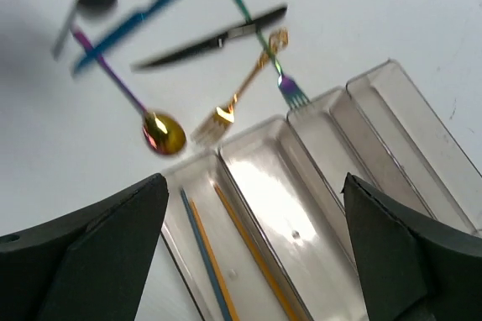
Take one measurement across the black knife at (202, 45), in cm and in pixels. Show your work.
Actual size ≈ 19.9 cm
Edge pixels: (145, 68), (285, 14)
Size in pixels = sqrt((285 - 145)^2 + (68 - 14)^2) = 150 px
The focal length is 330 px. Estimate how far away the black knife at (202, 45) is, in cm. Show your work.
Depth = focal length * actual size / size in pixels = 330 * 19.9 / 150 = 43.8 cm
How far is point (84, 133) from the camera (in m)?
0.365
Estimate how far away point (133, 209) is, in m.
0.112
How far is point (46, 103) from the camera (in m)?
0.369
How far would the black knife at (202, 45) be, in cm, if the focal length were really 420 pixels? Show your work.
Depth = focal length * actual size / size in pixels = 420 * 19.9 / 150 = 55.7 cm
